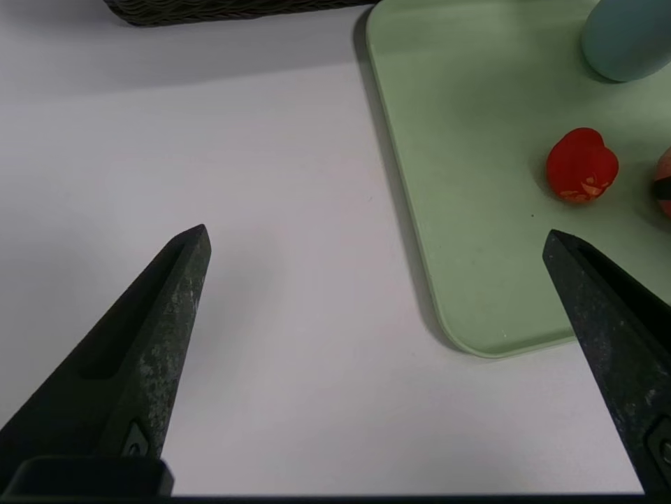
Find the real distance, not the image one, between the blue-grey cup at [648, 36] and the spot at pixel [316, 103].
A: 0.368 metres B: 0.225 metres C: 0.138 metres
B
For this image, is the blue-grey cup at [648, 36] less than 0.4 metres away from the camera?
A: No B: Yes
B
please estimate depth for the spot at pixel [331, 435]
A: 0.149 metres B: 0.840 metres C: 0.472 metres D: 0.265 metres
D
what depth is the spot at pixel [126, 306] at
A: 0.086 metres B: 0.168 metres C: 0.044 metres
A
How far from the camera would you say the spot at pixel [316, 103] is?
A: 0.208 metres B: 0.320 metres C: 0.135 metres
B
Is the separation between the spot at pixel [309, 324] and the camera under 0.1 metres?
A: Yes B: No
B
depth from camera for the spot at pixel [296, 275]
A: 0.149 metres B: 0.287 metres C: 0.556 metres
B
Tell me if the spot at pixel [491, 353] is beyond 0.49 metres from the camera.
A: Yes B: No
B
